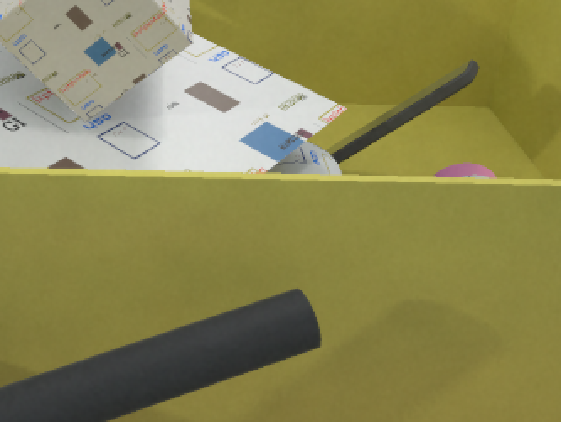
Checking: how far is the phone @ 405,112 from the spot at 14,130? (in m)
0.254

Checking: how far is the spot at 113,196 from the spot at 241,331? (in m)
0.069

Checking: how far is the spot at 16,196 from the spot at 90,46? (in m)
0.134

Checking: how far is the spot at 359,262 from the spot at 159,83? (in m)
0.206

nearer the camera? the phone @ 405,112 or the spot at 241,331
spot at 241,331

Estimate the camera's range to the spot at 16,196. (in m)
0.293

What's the camera's distance to the spot at 159,83? (in m)
0.483

